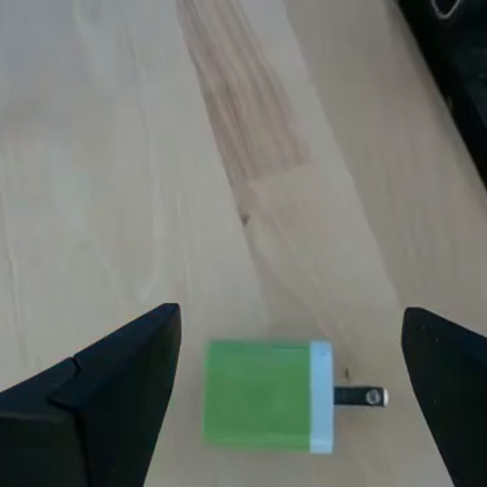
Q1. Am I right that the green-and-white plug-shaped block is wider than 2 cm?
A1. yes

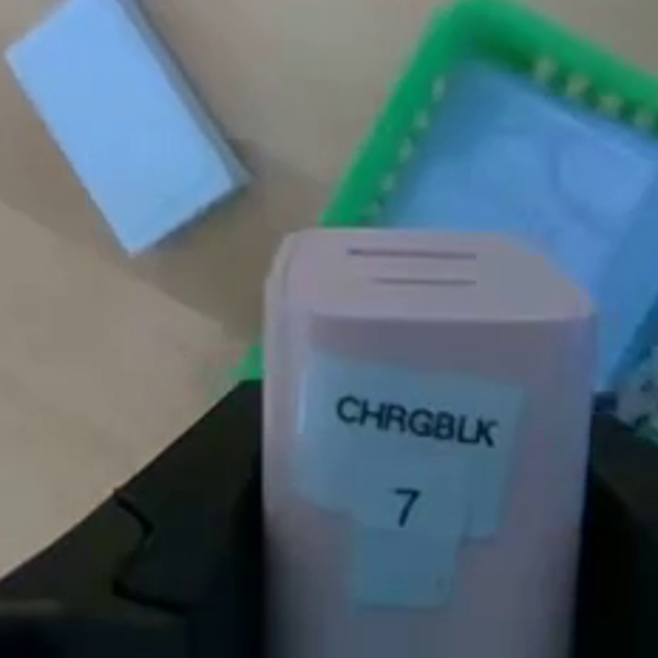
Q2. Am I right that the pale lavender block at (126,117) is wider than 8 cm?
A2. no

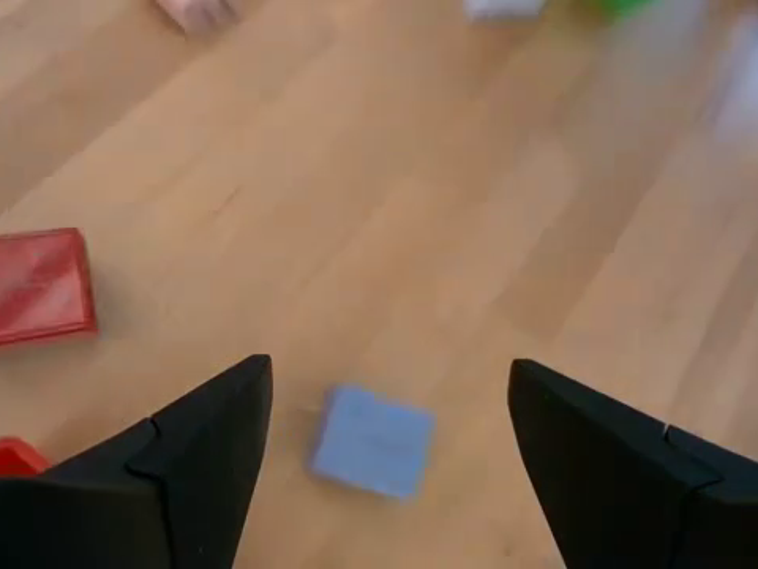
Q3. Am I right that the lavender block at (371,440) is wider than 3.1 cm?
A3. yes

